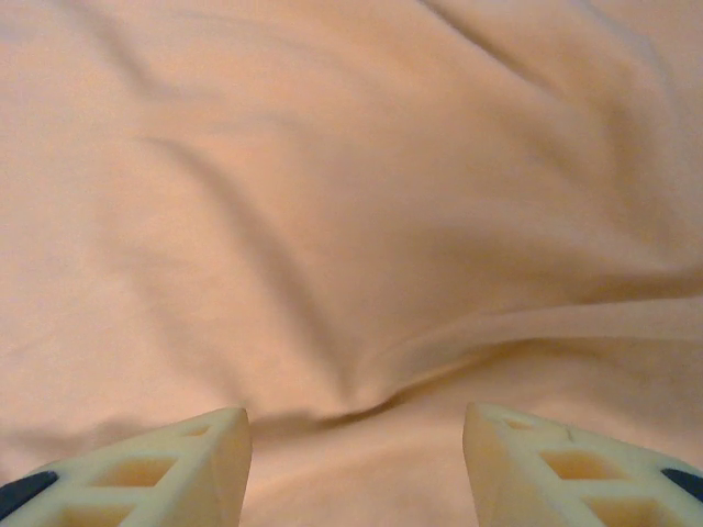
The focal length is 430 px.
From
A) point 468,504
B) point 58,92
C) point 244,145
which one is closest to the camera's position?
point 468,504

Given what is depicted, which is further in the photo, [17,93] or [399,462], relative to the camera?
[17,93]

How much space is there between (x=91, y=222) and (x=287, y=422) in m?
0.127

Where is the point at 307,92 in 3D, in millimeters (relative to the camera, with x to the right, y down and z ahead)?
(-19, -70, 174)

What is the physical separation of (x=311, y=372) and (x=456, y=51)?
13.2 cm

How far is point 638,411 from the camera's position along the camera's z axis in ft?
0.433

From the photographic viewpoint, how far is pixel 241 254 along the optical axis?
6.76 inches

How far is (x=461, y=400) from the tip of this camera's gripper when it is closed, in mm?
63

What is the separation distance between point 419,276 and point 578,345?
0.185 feet

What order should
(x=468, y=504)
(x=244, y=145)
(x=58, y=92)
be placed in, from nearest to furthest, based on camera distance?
1. (x=468, y=504)
2. (x=244, y=145)
3. (x=58, y=92)

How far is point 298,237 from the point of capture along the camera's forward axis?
16.7 cm

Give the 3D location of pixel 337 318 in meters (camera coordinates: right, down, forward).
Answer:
(-0.006, 0.020, 0.159)

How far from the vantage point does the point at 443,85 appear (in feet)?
0.526

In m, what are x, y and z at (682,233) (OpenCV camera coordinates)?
(0.105, -0.010, 0.135)

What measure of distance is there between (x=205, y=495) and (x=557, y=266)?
12.4cm

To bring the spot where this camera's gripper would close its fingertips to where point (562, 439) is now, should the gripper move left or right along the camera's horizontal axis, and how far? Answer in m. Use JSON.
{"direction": "right", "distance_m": 0.034}

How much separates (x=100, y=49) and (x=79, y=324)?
5.16 inches

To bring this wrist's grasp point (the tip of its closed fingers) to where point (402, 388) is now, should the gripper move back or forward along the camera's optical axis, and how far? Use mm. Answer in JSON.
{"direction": "forward", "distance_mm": 57}

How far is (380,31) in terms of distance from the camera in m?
0.169

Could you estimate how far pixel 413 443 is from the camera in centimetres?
14.7

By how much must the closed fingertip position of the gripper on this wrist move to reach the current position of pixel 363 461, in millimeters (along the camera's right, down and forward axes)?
(2, 34, 57)

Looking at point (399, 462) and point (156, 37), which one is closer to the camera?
point (399, 462)

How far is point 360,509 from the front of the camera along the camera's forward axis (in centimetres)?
14.8

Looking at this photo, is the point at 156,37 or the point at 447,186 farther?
the point at 156,37

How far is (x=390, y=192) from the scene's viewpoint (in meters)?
0.160

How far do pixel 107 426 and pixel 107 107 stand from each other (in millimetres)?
143

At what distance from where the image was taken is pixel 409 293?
154mm
